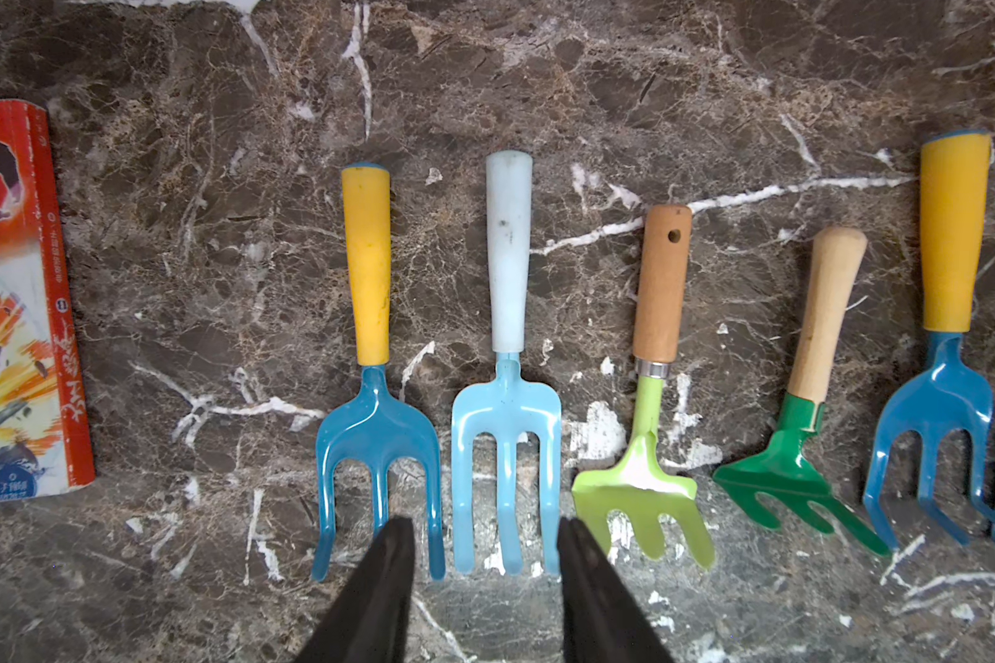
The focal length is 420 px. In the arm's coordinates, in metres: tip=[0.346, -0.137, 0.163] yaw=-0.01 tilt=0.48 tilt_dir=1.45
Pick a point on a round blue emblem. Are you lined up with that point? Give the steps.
Round blue emblem: pixel (14, 489)
Spot straight below the gripper: (470, 404)
Gap right in the picture ~ -0.251 m
Gap up in the picture ~ -0.042 m
Picture right, in the arm's axes = (cos(yaw), sin(yaw)) = (cos(-0.01), sin(-0.01)) = (1.000, -0.010)
Picture up, in the arm's axes = (-sin(yaw), cos(yaw)) = (0.010, 1.000)
Move = gap right * picture right + gap up * picture up = -0.251 * (1.000, -0.010) + (-0.042) * (0.010, 1.000) = (-0.251, -0.039) m
New position = tip + move = (0.346, -0.137) + (-0.251, -0.039) = (0.095, -0.176) m
Length of the move = sqrt((-0.251)**2 + (-0.039)**2) = 0.254 m
Lined up (within 0.02 m)? 0.254 >= 0.02, so no
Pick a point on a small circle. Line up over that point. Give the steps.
Small circle: pixel (60, 304)
Spot straight below the gripper: (470, 404)
Gap right in the picture ~ -0.229 m
Gap up in the picture ~ 0.055 m
Picture right, in the arm's axes = (cos(yaw), sin(yaw)) = (cos(-0.01), sin(-0.01)) = (1.000, -0.010)
Picture up, in the arm's axes = (-sin(yaw), cos(yaw)) = (0.010, 1.000)
Move = gap right * picture right + gap up * picture up = -0.229 * (1.000, -0.010) + 0.055 * (0.010, 1.000) = (-0.228, 0.057) m
New position = tip + move = (0.346, -0.137) + (-0.228, 0.057) = (0.118, -0.080) m
Length of the move = sqrt((-0.228)**2 + 0.057**2) = 0.235 m
Lined up before moving (within 0.02 m)? 0.235 >= 0.02, so no
